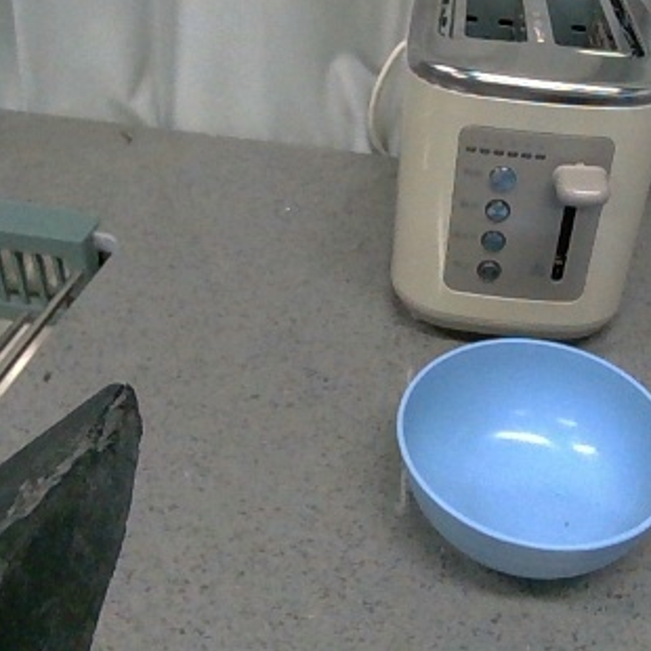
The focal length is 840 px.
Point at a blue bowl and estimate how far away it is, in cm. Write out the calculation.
Position in the image: (538, 454)
Endpoints: (439, 358), (630, 549)
Span in the image = sqrt((630 - 439)^2 + (549 - 358)^2) = 270 px
Physical span: about 13.5 cm
Distance = focal length * physical span / span in the image = 840 * 13.5 / 270 = 42.0 cm
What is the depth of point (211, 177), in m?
0.708
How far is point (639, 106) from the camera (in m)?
0.442
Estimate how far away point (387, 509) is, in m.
0.431
